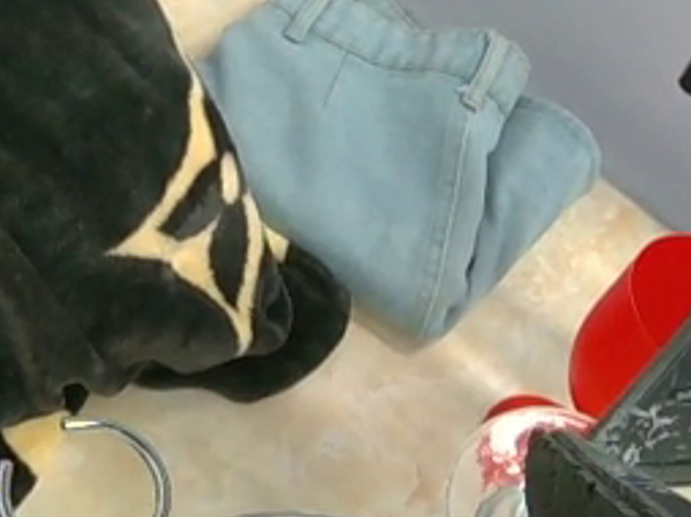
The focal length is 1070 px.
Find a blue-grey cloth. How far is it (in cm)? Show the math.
Location: (401, 156)
Opposite edges: (261, 7), (517, 255)
Apparent size = sqrt((517 - 261)^2 + (255 - 7)^2) = 356 px
Real size ≈ 23.0 cm
Depth = focal length * real size / apparent size = 1070 * 23.0 / 356 = 69.1 cm
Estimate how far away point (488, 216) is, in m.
0.640
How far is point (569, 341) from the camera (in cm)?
65.7
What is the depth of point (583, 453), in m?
0.131
